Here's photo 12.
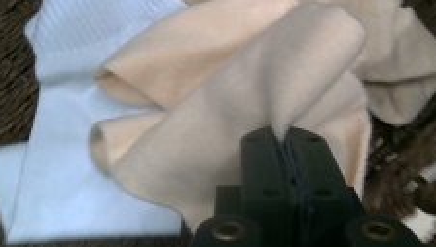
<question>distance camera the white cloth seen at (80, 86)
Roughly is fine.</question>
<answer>21 cm</answer>
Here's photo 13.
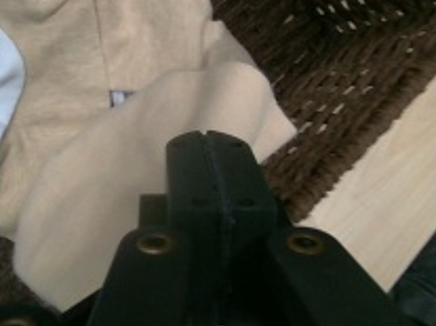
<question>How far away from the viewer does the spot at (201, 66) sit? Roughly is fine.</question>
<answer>24 cm</answer>
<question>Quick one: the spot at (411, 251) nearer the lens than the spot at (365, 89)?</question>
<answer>no</answer>
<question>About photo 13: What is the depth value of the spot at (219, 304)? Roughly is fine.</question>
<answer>9 cm</answer>
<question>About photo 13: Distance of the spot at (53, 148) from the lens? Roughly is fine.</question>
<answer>23 cm</answer>
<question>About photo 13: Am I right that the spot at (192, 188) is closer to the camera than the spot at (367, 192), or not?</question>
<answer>yes</answer>
